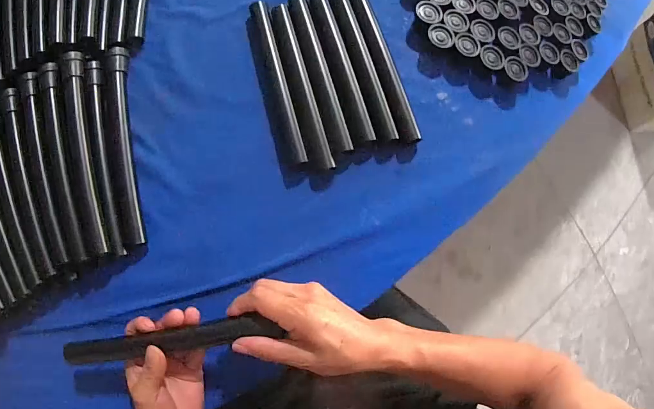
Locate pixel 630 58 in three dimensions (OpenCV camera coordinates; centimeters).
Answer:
(114.7, -49.7, 106.2)

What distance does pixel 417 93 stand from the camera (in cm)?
45.6

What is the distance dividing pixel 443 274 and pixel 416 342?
0.793 m

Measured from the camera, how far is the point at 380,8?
1.550 ft

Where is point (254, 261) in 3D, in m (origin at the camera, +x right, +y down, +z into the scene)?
(-0.077, 0.062, 0.412)

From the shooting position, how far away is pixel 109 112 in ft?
1.335

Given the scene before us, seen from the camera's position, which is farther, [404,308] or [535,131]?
[404,308]

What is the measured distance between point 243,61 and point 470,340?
40.5 centimetres

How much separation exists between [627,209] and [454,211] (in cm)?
118.8

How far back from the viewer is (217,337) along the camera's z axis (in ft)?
1.118

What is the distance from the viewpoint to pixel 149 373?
31.0cm

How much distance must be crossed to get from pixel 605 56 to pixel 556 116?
0.185 m

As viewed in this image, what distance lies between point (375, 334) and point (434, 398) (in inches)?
7.81

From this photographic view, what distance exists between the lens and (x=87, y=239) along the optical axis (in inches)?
14.19

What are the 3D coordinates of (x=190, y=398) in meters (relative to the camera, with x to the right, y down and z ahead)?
(-0.137, 0.203, 0.352)

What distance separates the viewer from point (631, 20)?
510 millimetres

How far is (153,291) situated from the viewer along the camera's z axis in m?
0.385

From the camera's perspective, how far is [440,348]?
13.49 inches

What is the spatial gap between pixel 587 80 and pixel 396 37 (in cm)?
31.1
